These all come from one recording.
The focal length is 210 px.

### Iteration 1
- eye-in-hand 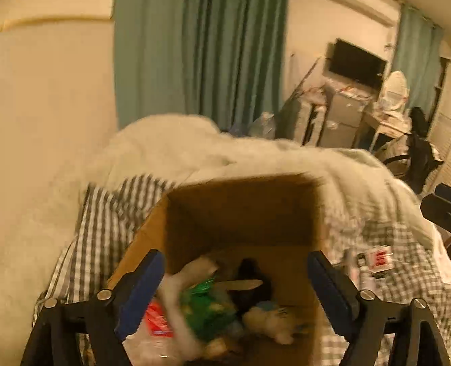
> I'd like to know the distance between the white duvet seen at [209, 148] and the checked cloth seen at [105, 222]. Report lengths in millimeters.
387

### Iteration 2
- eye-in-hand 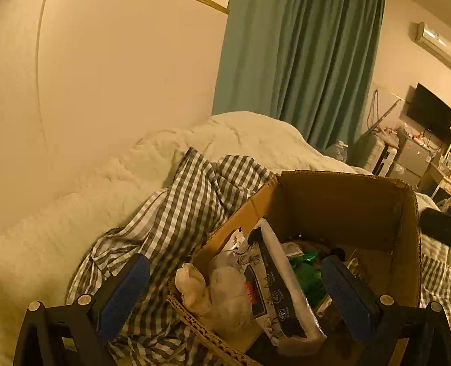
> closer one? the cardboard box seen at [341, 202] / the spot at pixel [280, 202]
cardboard box seen at [341, 202]
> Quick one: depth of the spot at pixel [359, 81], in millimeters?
1666
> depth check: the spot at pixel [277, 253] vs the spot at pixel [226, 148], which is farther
spot at pixel [226, 148]
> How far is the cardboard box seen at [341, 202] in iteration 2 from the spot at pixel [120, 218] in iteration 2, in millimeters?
352
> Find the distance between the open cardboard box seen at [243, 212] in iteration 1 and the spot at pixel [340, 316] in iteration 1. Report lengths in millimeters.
224
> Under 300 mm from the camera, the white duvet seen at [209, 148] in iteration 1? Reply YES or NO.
NO
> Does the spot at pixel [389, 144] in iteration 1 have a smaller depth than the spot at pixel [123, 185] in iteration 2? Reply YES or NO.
NO
